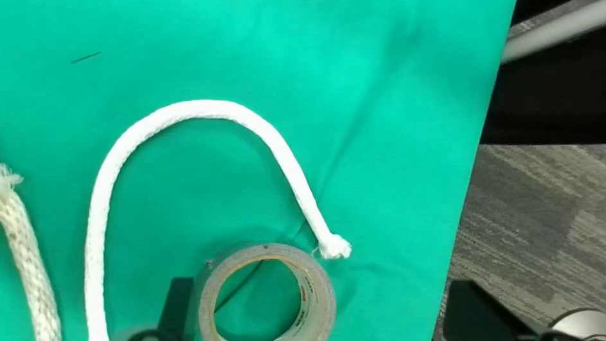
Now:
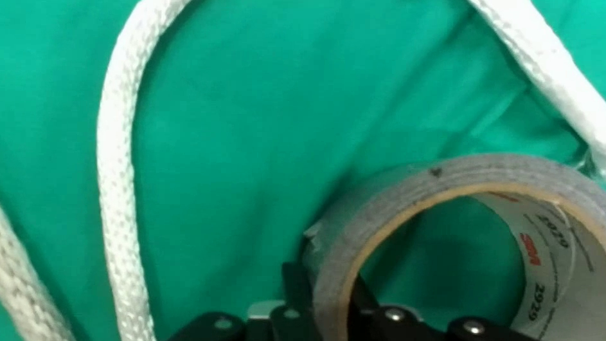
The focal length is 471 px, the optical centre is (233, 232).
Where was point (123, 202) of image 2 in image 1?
[101, 223]
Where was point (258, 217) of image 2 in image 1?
[169, 243]
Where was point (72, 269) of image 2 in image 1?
[60, 252]
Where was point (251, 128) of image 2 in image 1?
[174, 198]
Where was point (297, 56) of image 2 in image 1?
[202, 169]
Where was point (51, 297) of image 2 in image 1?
[43, 266]
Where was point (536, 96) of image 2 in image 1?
[302, 211]
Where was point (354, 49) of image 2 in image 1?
[228, 173]
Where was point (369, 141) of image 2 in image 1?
[229, 216]
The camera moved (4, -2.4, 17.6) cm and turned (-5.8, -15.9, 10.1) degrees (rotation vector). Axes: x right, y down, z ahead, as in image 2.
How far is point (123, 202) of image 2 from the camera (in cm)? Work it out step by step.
Same point in image 1: (101, 223)
Lens distortion: small
Corrected for the turn = (101, 223) rotated by (5.8, 15.9, -10.1) degrees = (230, 188)
Parallax in x = 230 − 123 = 107 px
Pixels from centre = 230 − 233 = -3 px
Depth = (focal length × move right − pixels from centre × move ahead) / parallax = (471 × 4 − (-3) × 17.6) / 107 = (1884 − (-52.8)) / 107 = 1936.8 / 107 = 18.1 cm
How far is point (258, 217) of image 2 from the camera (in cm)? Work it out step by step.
Same point in image 1: (169, 243)
Lens distortion: small
Corrected for the turn = (169, 243) rotated by (5.8, 15.9, -10.1) degrees = (299, 195)
Parallax in x = 299 − 258 = 41 px
Pixels from centre = 299 − 233 = 66 px
Depth = (focal length × move right − pixels from centre × move ahead) / parallax = (471 × 4 − 66 × 17.6) / 41 = (1884 − 1161.6) / 41 = 722.4 / 41 = 17.6 cm
